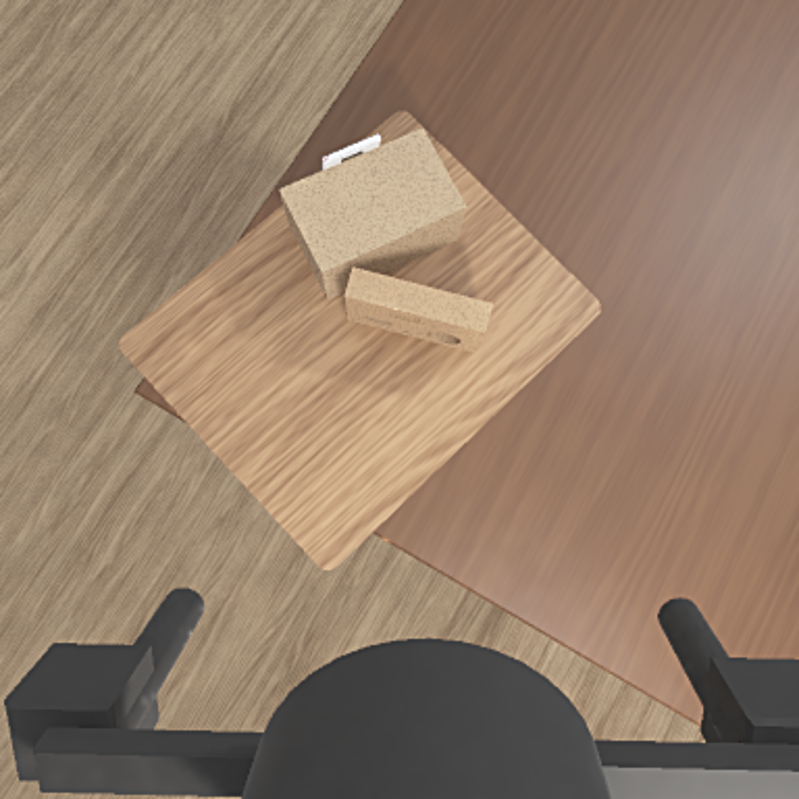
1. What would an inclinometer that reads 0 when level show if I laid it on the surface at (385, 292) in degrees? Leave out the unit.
0
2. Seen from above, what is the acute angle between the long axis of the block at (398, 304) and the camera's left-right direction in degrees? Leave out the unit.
14
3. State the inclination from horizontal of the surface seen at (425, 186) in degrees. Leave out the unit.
0
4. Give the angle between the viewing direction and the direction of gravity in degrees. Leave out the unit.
11
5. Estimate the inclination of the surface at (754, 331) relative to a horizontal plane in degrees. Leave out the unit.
0
